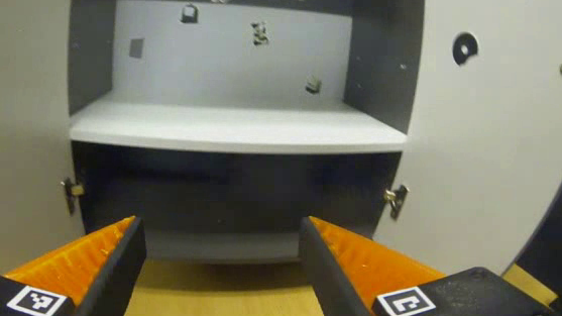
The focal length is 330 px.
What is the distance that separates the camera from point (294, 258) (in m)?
0.437

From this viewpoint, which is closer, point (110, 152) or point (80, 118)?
point (80, 118)

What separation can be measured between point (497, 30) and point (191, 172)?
57.5 centimetres

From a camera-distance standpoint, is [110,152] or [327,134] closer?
[327,134]

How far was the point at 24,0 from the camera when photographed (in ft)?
0.567

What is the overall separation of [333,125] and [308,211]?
17.6cm

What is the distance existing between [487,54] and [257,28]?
42.9cm

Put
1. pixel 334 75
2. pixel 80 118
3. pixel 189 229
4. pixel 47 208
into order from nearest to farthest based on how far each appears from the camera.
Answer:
pixel 47 208 → pixel 80 118 → pixel 189 229 → pixel 334 75

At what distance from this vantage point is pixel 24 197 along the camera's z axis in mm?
225

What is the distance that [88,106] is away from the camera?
1.367 feet

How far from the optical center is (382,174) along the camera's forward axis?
480mm

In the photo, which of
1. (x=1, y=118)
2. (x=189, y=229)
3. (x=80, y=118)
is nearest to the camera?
(x=1, y=118)

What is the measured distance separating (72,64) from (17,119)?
0.153 meters

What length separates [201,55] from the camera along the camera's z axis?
564 mm

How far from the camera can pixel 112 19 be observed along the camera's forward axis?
1.552ft

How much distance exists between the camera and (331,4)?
0.575m

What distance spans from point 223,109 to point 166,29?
0.694 feet

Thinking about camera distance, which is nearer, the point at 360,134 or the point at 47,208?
the point at 47,208

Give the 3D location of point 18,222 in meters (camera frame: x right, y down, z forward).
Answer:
(-0.223, 0.084, 0.215)

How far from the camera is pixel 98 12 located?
1.254 ft

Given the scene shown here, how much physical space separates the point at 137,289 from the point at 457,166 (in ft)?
1.647

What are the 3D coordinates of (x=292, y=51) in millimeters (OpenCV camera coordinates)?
(26, -234, 602)

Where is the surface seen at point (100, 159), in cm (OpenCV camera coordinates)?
(-30.4, 1.5, 49.2)
